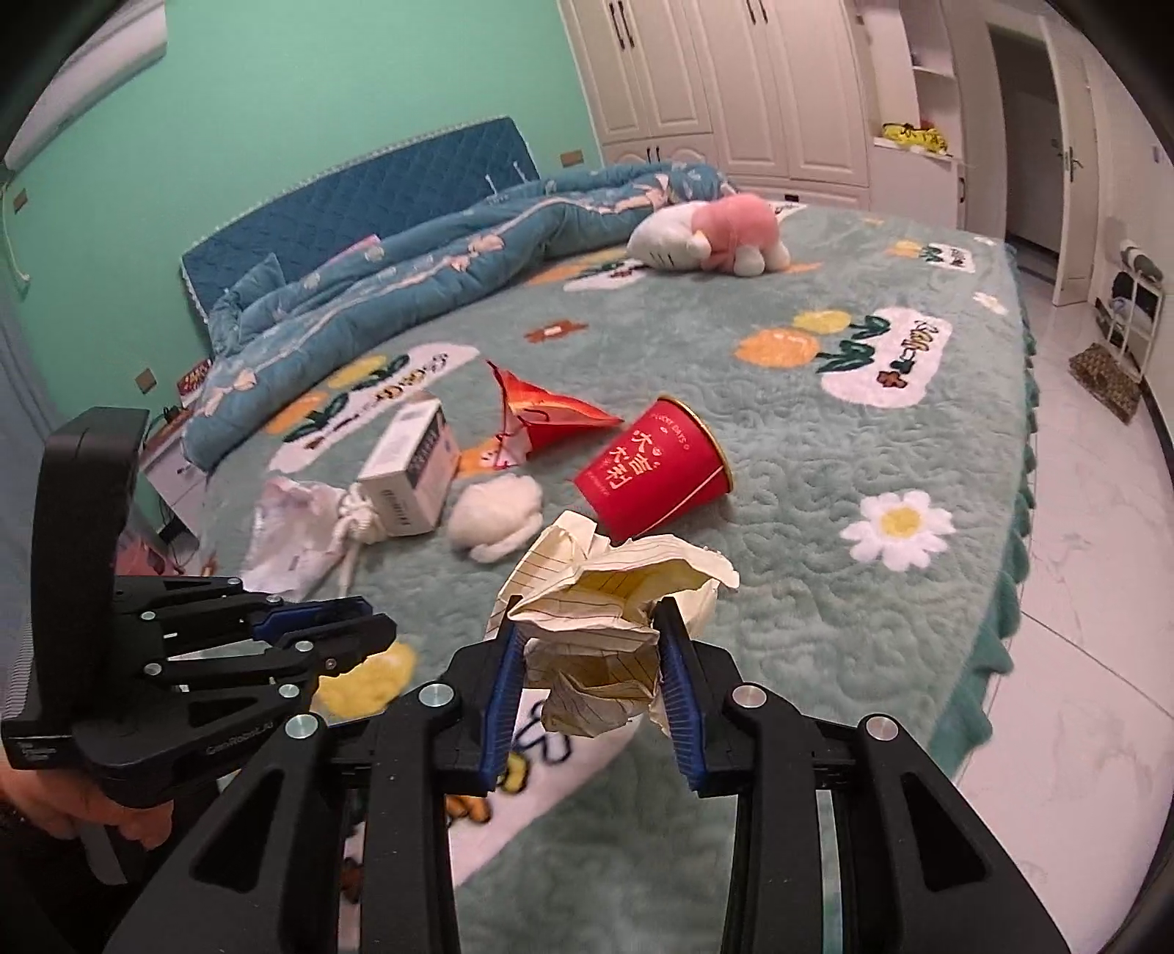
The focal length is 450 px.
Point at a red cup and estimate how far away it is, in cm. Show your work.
Position in the image: (653, 473)
Endpoints: (593, 509), (711, 434)
Size in the image = sqrt((711 - 593)^2 + (509 - 434)^2) = 140 px
Actual size ≈ 8.1 cm
Depth = focal length * actual size / size in the image = 450 * 8.1 / 140 = 26.0 cm
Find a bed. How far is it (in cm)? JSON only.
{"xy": [844, 470], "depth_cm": 28.0}
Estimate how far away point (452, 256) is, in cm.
86.4
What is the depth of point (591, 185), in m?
1.294
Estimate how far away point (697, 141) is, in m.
1.772
